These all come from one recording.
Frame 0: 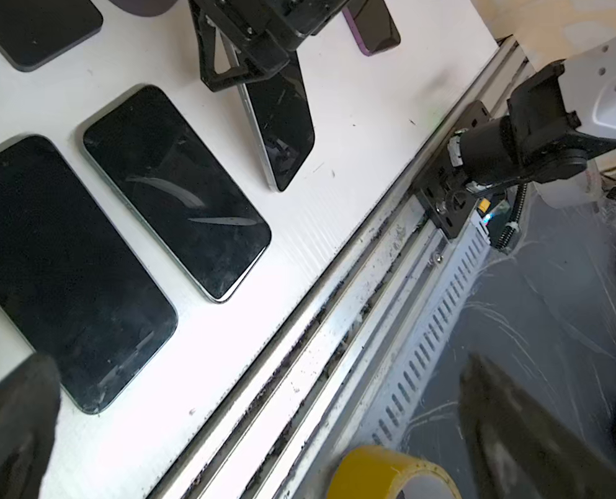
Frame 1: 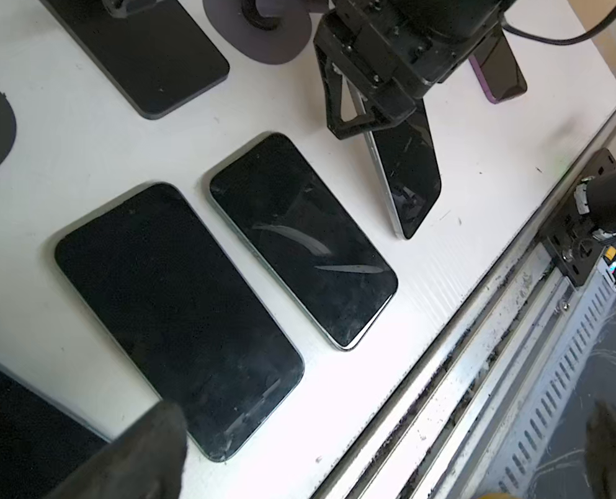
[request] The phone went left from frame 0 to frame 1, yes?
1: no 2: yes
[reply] 1
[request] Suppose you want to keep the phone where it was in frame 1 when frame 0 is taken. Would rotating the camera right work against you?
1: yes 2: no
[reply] 1
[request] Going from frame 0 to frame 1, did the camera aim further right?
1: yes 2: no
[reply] 2
